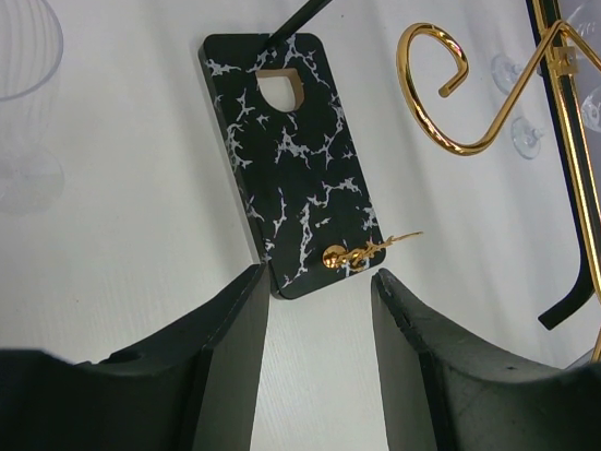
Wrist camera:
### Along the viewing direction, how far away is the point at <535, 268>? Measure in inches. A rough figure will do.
It's roughly 25 in from the lens.

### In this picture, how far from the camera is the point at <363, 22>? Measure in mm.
530 mm, roughly.

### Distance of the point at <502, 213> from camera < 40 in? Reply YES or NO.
YES

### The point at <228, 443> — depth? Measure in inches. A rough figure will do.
4 in, roughly.

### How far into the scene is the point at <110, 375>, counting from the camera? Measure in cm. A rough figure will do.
That's 4 cm.

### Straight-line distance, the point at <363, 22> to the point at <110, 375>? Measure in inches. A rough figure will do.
Roughly 22 in.

